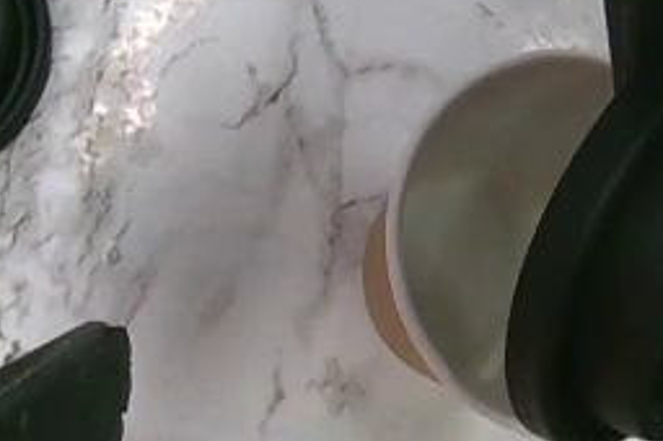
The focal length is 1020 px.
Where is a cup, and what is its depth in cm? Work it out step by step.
Position in the image: (485, 162)
Edge pixels: (431, 378), (520, 58)
Size in the image = sqrt((520 - 431)^2 + (378 - 58)^2) = 332 px
Physical size: about 7.3 cm
Distance from the camera = focal length * physical size / size in the image = 1020 * 7.3 / 332 = 22.4 cm
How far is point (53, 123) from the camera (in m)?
0.283
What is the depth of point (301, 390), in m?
0.294
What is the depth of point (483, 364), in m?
0.209
